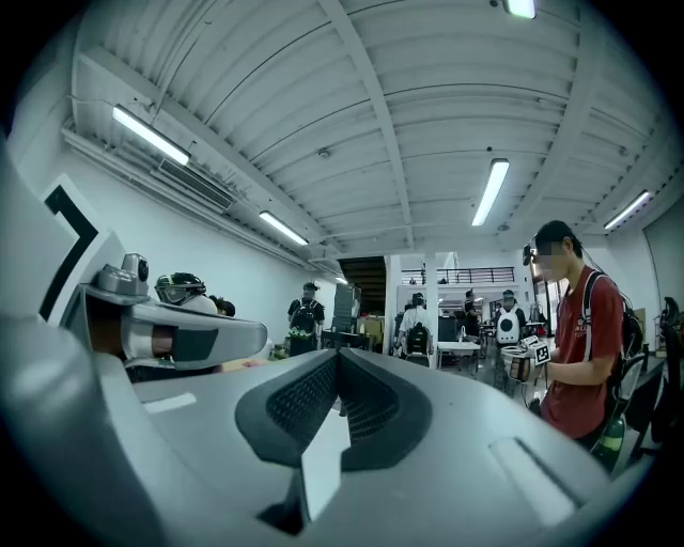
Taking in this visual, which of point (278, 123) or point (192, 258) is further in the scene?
point (192, 258)

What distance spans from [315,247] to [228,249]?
1895 mm

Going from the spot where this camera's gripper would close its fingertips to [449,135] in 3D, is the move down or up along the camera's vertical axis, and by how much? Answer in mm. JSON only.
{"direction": "up", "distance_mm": 1277}

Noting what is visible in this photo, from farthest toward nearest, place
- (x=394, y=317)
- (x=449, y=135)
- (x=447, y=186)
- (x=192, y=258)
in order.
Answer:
1. (x=394, y=317)
2. (x=192, y=258)
3. (x=447, y=186)
4. (x=449, y=135)

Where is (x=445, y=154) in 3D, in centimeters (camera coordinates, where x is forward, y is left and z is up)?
(126.8, -103.4, 115.7)

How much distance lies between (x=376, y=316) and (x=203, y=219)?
3925mm

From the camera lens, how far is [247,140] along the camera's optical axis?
1.298 m

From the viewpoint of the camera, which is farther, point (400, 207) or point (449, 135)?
point (400, 207)

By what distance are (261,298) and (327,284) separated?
82.81 inches

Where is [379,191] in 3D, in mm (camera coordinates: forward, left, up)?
(1977, -484, 1008)

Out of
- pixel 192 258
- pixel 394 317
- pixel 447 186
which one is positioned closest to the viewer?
pixel 447 186

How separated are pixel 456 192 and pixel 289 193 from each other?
231.0 cm

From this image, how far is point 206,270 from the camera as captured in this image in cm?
231.6

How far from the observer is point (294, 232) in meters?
2.641

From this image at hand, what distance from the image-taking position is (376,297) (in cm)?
442.5

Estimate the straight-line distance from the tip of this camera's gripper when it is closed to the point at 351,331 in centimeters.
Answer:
324.7

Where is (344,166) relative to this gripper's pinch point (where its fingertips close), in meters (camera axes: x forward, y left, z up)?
(1.533, -0.024, 1.206)

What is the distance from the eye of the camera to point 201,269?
87.77 inches

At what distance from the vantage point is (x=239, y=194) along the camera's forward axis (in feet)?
6.863

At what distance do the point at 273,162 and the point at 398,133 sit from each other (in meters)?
1.405

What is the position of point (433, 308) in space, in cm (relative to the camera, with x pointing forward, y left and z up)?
(264.4, -162.9, -72.4)

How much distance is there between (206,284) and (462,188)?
4136mm

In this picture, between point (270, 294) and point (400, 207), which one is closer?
point (400, 207)

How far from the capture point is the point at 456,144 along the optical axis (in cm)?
112.6

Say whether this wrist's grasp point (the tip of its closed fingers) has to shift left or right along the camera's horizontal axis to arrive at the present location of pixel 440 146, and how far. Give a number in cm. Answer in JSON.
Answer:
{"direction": "right", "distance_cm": 95.8}

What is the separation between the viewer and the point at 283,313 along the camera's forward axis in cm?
391.5

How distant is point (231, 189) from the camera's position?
6.424 ft
